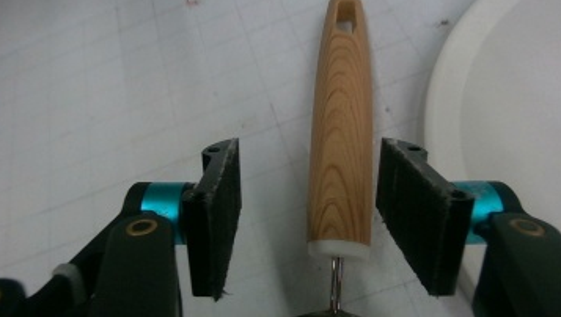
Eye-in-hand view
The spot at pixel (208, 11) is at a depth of 19.2 cm.
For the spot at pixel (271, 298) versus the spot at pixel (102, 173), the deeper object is the spot at pixel (102, 173).
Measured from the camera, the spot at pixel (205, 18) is 19.1 cm away.
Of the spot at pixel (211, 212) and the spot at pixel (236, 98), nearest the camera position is the spot at pixel (211, 212).
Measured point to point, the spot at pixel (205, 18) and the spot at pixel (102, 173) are 10.1 cm apart.
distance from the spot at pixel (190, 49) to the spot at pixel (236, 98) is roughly 4.4 cm
